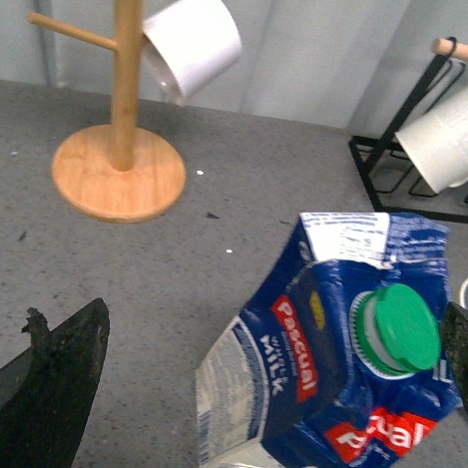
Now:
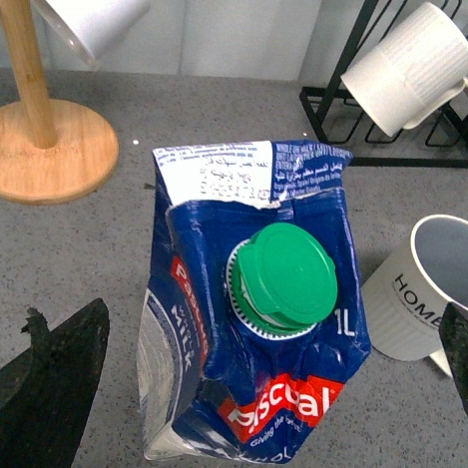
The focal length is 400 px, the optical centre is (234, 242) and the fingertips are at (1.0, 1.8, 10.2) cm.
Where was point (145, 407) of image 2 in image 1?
[206, 423]
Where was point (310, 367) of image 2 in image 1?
[407, 405]
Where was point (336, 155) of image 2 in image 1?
[439, 229]
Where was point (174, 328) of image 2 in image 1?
[260, 355]
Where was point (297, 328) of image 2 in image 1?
[410, 372]
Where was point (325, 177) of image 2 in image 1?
[430, 247]
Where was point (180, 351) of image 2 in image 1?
[265, 376]
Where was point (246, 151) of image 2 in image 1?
[370, 220]
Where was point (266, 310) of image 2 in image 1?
[396, 356]
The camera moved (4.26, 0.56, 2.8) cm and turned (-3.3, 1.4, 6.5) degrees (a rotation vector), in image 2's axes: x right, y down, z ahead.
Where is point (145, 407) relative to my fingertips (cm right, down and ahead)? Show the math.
Same point in image 1: (206, 423)
Lens distortion: small
Corrected for the turn = (206, 423) rotated by (3.3, -1.4, -6.5) degrees = (216, 399)
Disparity in x = 216 - 145 = 71 px
Pixels from centre = 216 - 234 = -18 px
Depth = (focal length × move right - pixels from centre × move ahead) / disparity = (400 × 4.26 - (-18) × 2.8) / 71 = (1704 - (-50.4)) / 71 = 1754.4 / 71 = 24.7 cm
Right of the camera = (x - centre x) × depth / focal length = (145 - 234) × 24.7 / 400 = -5.5 cm
Down from the camera = (y - centre y) × depth / focal length = (407 - 242) × 24.7 / 400 = 10.2 cm
From the fingertips = (right, down, depth) - fingertips = (-5.5, 10.2, 24.7) - (1.0, 1.8, 10.2) = (-6.5, 8.4, 14.5) cm
Between the fingers? no
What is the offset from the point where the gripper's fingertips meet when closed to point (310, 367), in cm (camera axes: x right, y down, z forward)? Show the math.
Same point in image 1: (407, 405)
Lens distortion: small
Corrected for the turn = (407, 405) rotated by (3.3, -1.4, -6.5) degrees = (408, 358)
Disparity in x = 408 - 310 = 98 px
Pixels from centre = 408 - 234 = 174 px
Depth = (focal length × move right - pixels from centre × move ahead) / disparity = (400 × 4.26 - 174 × 2.8) / 98 = (1704 - 487.2) / 98 = 1216.8 / 98 = 12.4 cm
Right of the camera = (x - centre x) × depth / focal length = (310 - 234) × 12.4 / 400 = 2.4 cm
Down from the camera = (y - centre y) × depth / focal length = (367 - 242) × 12.4 / 400 = 3.9 cm
From the fingertips = (right, down, depth) - fingertips = (2.4, 3.9, 12.4) - (1.0, 1.8, 10.2) = (1.4, 2.1, 2.2) cm
Between the fingers? no
